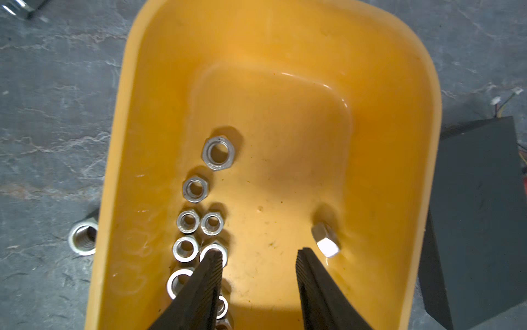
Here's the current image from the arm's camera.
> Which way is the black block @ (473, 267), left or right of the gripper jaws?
right
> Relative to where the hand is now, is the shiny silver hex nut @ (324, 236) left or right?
right
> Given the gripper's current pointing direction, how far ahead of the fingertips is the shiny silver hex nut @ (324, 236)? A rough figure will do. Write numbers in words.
four centimetres
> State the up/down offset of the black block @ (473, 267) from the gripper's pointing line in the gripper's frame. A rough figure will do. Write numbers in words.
down six centimetres
